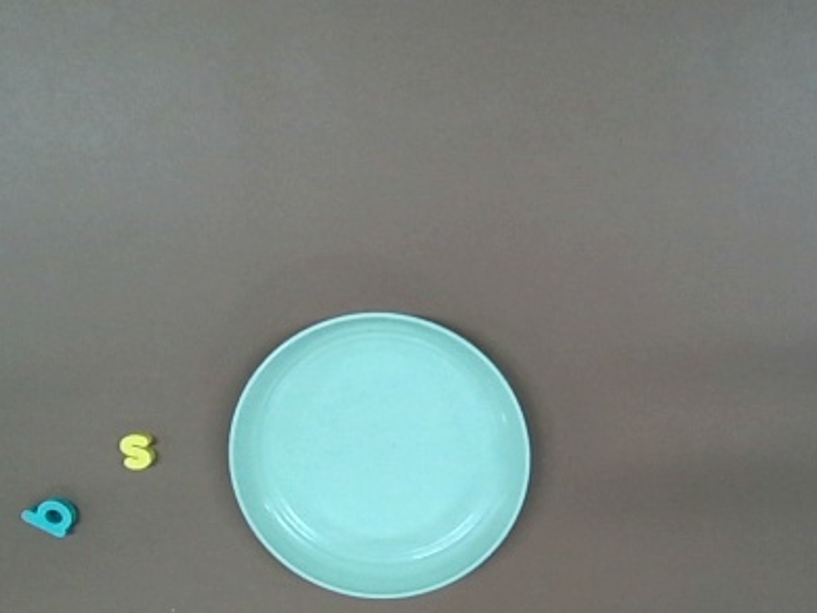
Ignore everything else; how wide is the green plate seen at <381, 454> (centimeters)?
19.8 centimeters.
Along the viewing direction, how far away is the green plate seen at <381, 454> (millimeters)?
555 millimeters.
